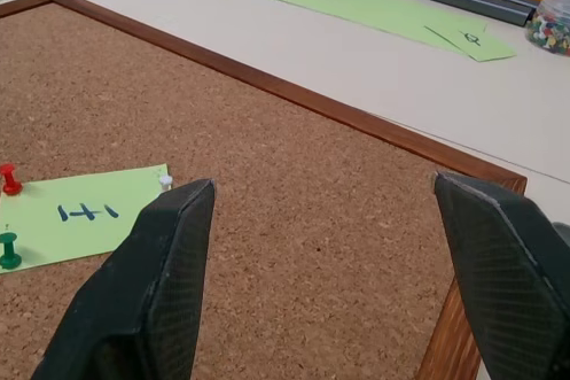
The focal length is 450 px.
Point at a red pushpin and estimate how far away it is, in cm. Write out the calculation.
Position in the image: (9, 177)
Endpoints: (6, 163), (14, 194)
Apparent size = sqrt((14 - 6)^2 + (194 - 163)^2) = 32 px
Physical size ≈ 1.5 cm
Distance = focal length * physical size / apparent size = 450 * 1.5 / 32 = 21.1 cm
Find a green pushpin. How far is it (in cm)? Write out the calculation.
Position in the image: (9, 249)
Endpoints: (9, 232), (9, 269)
Apparent size = 269 - 232 = 37 px
Physical size ≈ 1.5 cm
Distance = focal length * physical size / apparent size = 450 * 1.5 / 37 = 18.2 cm
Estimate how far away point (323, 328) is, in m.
0.168
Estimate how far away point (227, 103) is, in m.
0.285
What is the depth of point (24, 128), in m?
0.246
